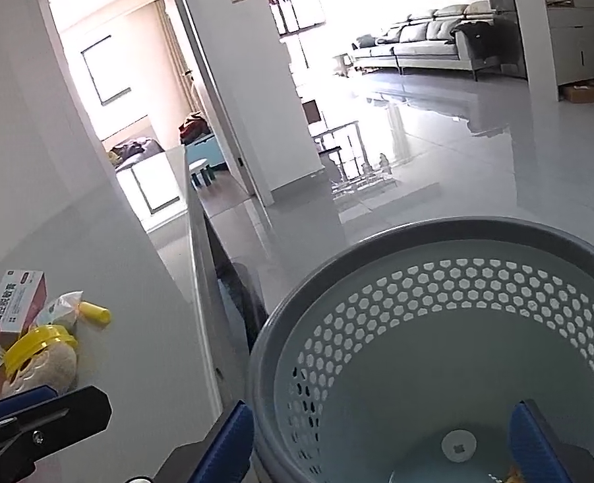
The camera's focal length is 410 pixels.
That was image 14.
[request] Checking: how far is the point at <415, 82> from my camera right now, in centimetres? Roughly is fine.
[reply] 456 cm.
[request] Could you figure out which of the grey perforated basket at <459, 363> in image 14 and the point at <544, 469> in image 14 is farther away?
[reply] The grey perforated basket at <459, 363> in image 14.
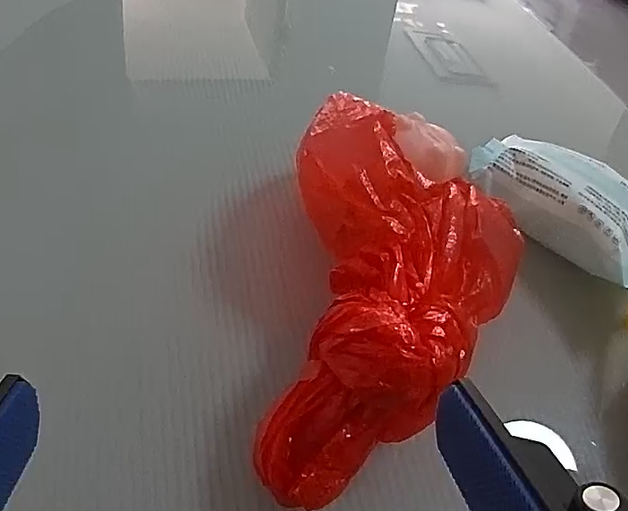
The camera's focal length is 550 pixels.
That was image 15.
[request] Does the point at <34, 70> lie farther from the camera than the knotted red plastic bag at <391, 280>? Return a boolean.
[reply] True
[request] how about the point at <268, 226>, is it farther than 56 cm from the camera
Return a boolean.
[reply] False
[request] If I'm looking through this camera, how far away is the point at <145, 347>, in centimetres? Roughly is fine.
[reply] 18 cm.
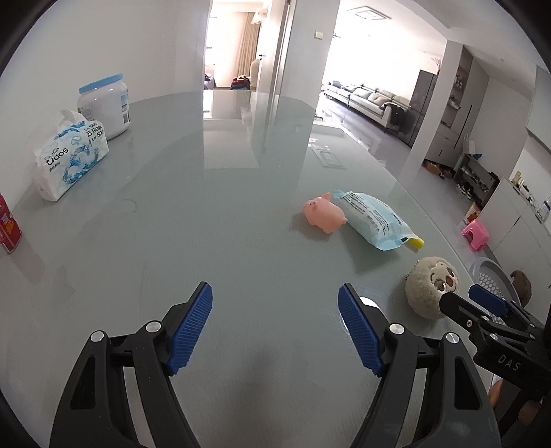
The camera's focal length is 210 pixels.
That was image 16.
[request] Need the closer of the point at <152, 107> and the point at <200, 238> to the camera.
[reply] The point at <200, 238>.
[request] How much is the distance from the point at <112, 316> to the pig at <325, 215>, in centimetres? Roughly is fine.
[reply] 23 cm.
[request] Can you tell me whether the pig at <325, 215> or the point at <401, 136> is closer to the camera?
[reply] The pig at <325, 215>.
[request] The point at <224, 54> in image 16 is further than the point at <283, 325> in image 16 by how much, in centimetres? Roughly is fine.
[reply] 375 cm.
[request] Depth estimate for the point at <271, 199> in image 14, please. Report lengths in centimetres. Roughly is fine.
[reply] 255 cm.
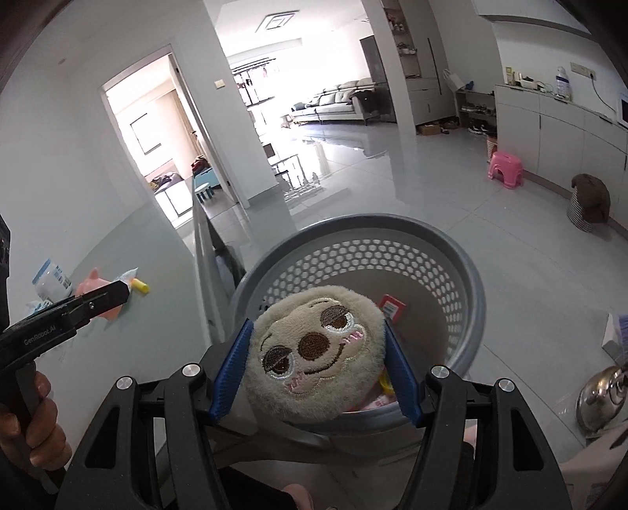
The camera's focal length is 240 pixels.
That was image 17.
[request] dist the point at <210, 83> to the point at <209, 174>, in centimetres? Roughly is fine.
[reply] 172 cm.
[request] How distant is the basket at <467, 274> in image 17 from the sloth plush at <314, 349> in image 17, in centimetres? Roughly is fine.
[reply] 18 cm.
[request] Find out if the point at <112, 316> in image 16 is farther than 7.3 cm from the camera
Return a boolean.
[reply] True
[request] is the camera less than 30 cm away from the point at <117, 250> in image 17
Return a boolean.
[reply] False
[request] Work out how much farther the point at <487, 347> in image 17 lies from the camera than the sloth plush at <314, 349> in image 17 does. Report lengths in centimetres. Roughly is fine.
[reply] 65 cm.
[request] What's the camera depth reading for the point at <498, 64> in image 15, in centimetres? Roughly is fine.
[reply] 39 cm.
